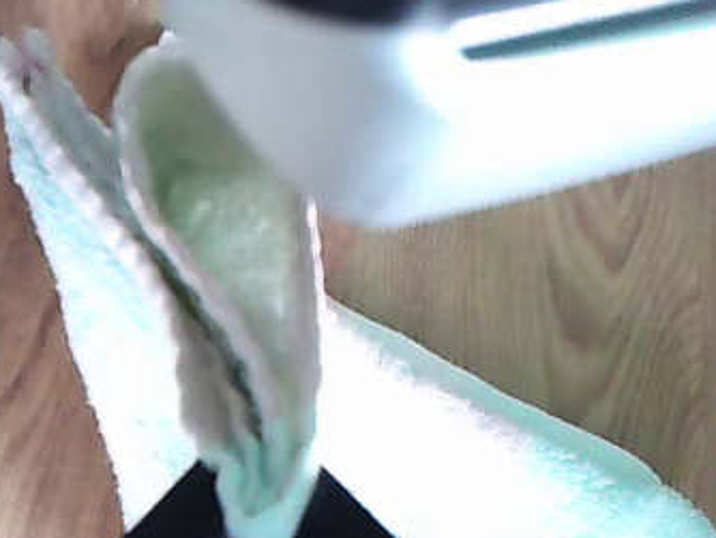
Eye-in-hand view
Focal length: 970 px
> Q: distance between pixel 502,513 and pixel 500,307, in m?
0.061
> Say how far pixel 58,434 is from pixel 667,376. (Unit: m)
0.197
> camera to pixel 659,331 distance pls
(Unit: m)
0.319
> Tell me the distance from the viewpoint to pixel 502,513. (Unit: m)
0.250
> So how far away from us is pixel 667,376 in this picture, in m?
0.318
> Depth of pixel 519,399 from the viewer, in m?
0.282
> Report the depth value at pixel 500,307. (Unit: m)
0.283
